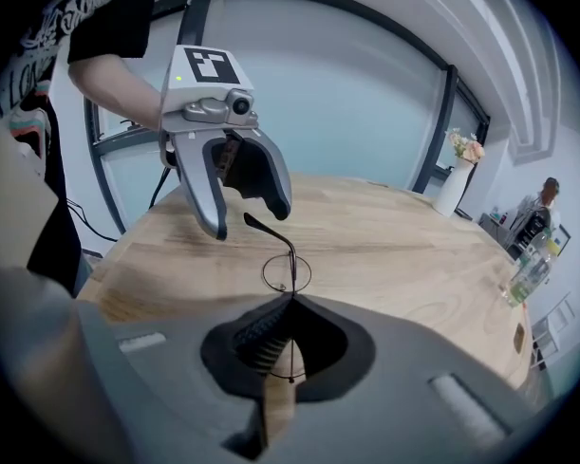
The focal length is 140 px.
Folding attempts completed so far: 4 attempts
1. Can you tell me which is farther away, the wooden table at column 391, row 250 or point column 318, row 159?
I think point column 318, row 159.
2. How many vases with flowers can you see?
There is one vase with flowers.
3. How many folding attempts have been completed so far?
So far, 4 attempts have been completed.
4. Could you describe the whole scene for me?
Two grippers meet over a wooden table in a bright room, one at the bottom of the view and the other on a person's arm at the upper left. A vase of flowers and some clear bottles stand toward the right side of the table. Behind it are large pale panels with dark frames, and a person with their hair up is in the background on the right.
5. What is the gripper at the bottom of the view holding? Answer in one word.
Glasses
